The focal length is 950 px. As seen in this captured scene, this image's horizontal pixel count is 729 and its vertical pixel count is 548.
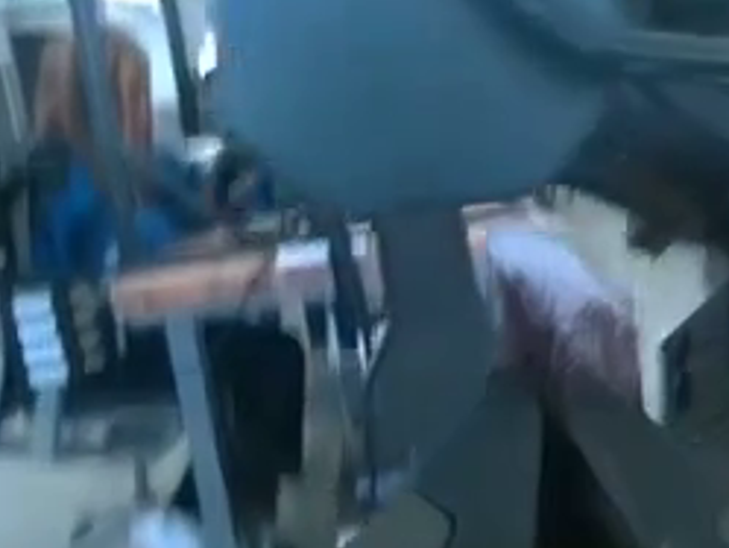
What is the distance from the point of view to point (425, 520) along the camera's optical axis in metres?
0.070

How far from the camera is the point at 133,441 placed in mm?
2319

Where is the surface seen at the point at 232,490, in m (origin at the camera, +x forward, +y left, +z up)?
(1.959, 0.261, -0.437)

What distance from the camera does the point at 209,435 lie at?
192.6 centimetres

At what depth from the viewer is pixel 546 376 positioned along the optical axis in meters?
0.101

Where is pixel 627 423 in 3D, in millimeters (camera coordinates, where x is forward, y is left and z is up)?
(87, -25, -14)

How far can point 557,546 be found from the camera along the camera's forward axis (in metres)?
0.091

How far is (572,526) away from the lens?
0.283ft

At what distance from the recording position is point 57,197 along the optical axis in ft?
6.977

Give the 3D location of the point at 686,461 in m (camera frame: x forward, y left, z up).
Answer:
(0.079, -0.027, -0.016)

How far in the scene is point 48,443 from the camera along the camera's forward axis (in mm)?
2250

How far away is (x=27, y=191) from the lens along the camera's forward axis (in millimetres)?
2110
